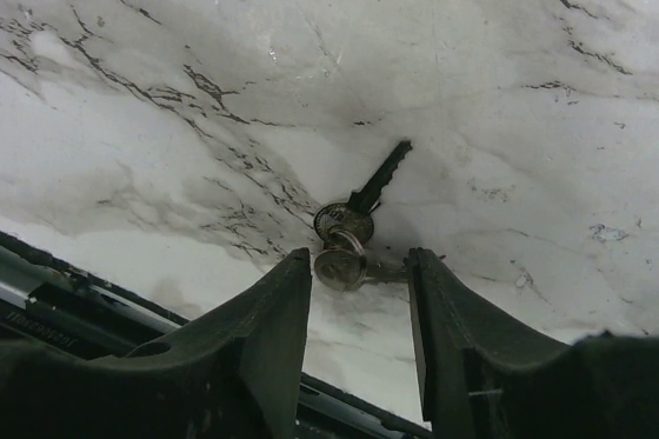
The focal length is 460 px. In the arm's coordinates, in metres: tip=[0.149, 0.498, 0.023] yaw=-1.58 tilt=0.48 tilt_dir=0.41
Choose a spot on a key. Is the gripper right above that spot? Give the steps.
Key: at (351, 217)
Spot straight below the gripper: (366, 250)
Offset right in the image ≈ -0.005 m
Offset up in the image ≈ 0.012 m
Image right, in the arm's axes = (cos(yaw), sin(yaw)) = (cos(-1.58), sin(-1.58)) = (-0.009, -1.000)
Image up, in the arm's axes = (-sin(yaw), cos(yaw)) = (1.000, -0.009)
Move = offset right × image right + offset up × image up = -0.005 × (-0.009, -1.000) + 0.012 × (1.000, -0.009) = (0.012, 0.005) m
Target = tip + move = (0.149, 0.498) + (0.012, 0.005) = (0.161, 0.503) m
Distance to move = √(0.012² + 0.005²) = 0.013 m
Lined up (within 0.02 m)? 0.013 < 0.02, so yes
